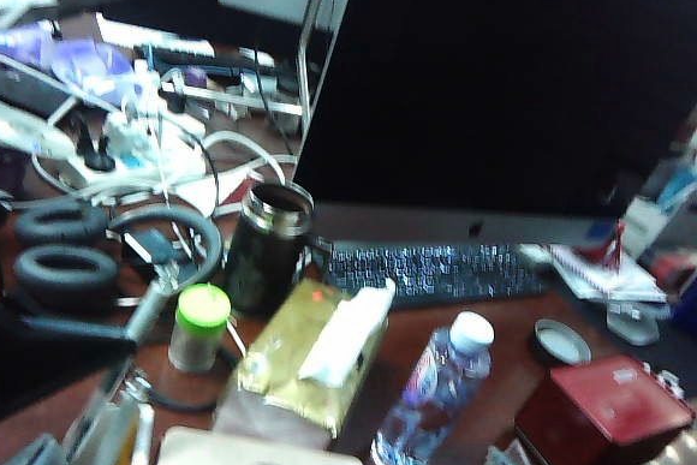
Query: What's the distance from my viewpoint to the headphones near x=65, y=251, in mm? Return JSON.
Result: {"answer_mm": 589}
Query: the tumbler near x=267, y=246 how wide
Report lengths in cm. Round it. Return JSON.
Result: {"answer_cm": 8}
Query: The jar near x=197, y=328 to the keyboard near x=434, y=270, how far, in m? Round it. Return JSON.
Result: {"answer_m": 0.46}
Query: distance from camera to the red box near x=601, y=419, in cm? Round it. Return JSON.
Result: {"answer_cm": 55}
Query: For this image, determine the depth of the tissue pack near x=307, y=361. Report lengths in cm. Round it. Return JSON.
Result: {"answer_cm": 49}
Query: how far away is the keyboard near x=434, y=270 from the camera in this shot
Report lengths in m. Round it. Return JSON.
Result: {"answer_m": 0.87}
